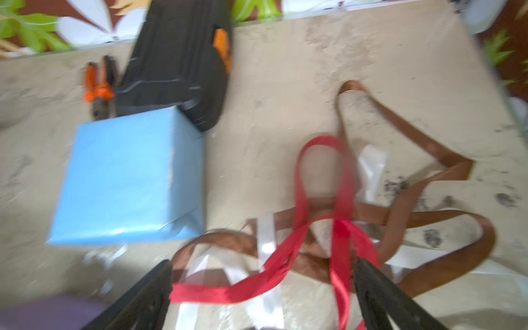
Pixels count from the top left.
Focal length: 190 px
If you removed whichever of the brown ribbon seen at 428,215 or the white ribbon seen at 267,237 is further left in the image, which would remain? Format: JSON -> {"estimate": "the brown ribbon"}
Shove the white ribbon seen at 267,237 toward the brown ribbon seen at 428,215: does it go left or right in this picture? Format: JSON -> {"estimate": "right"}
